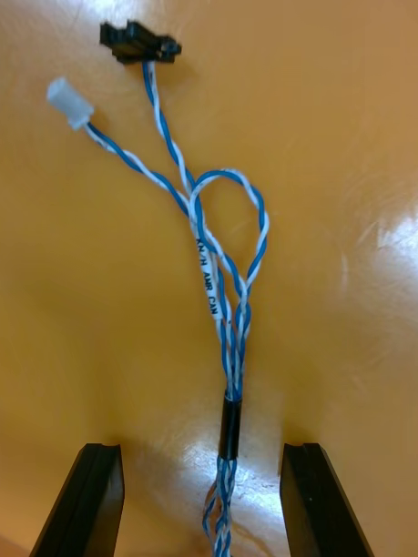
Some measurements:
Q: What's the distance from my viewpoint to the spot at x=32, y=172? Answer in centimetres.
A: About 8.3 centimetres
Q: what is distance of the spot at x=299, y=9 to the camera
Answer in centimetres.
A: About 7.1 centimetres
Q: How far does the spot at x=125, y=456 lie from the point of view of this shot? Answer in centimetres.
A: About 10.8 centimetres
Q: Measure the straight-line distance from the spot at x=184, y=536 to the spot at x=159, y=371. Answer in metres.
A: About 0.063 metres
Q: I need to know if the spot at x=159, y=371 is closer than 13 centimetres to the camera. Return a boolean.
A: True
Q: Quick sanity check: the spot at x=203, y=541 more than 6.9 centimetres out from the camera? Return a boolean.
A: True
